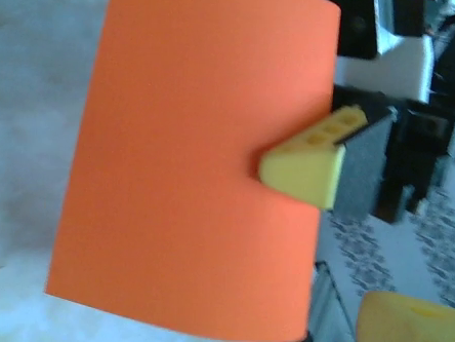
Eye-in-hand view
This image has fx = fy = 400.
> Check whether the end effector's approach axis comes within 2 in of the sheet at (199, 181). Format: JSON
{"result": true}
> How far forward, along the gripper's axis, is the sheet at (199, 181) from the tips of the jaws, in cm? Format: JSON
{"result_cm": 10.3}
